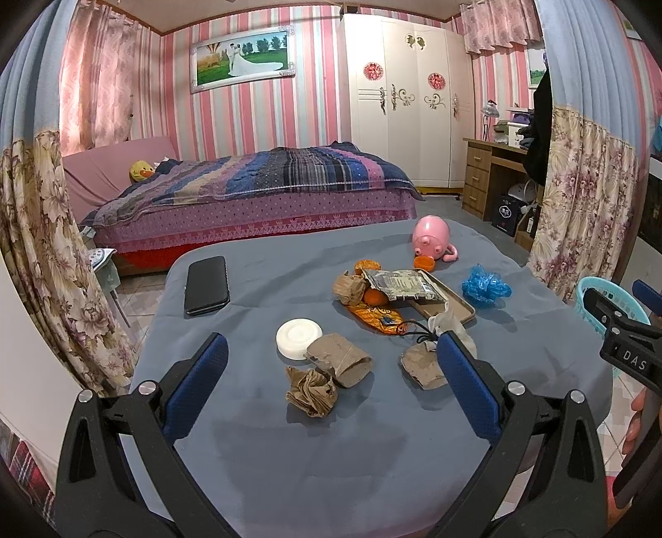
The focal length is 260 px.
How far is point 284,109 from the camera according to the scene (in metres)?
2.686

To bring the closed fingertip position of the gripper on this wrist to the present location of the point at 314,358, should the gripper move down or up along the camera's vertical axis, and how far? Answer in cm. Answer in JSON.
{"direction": "down", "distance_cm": 6.7}

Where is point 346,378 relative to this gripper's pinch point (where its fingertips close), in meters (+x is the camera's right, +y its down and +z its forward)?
(0.016, 0.086, 0.118)

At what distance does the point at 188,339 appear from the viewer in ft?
1.021

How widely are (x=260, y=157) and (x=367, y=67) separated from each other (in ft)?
4.808

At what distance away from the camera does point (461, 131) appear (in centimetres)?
245.1

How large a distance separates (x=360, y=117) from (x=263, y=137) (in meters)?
1.246

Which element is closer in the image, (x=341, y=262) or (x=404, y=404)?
(x=404, y=404)

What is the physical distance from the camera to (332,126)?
2.866 metres

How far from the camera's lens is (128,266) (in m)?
1.304

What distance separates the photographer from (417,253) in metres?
0.482

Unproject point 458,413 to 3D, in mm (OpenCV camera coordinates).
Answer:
(134, 157, 210)

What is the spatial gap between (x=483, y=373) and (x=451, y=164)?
3161 millimetres

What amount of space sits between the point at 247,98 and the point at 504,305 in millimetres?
3291

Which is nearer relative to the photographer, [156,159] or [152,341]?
[152,341]

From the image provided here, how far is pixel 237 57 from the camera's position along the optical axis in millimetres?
2214

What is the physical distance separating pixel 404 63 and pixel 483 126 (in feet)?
3.664

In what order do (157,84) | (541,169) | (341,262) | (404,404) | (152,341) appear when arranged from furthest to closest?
(157,84), (541,169), (341,262), (152,341), (404,404)

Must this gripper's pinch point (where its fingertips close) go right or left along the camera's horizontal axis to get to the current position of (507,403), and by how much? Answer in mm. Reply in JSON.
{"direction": "right", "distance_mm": 57}

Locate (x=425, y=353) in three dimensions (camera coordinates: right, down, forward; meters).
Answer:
(0.107, 0.102, 0.263)

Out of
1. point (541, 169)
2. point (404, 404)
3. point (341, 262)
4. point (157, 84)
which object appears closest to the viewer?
point (404, 404)

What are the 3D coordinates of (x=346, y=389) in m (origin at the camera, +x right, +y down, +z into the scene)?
(0.017, 0.137, 0.255)

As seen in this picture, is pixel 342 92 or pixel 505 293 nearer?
pixel 505 293

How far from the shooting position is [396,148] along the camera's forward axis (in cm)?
251.3

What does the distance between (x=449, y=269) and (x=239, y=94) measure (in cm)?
320.7

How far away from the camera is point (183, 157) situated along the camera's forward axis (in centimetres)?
274.1

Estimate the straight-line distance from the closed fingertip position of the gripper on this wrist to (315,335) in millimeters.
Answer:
190
